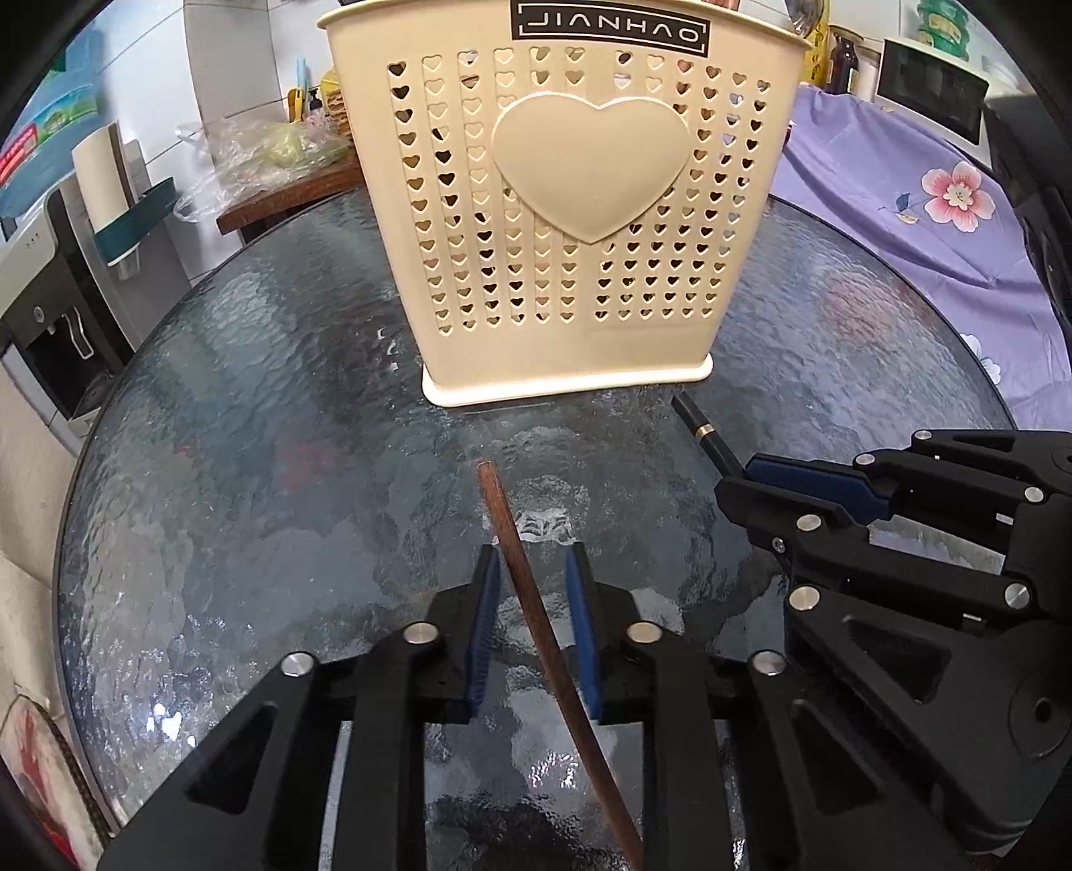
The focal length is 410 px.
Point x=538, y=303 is 5 cm above the work surface.
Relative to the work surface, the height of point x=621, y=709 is 5 cm.
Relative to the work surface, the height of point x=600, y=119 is 11 cm.
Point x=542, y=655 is 0 cm above the work surface.
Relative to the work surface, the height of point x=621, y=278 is 6 cm.
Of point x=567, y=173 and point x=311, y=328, point x=311, y=328 is lower.
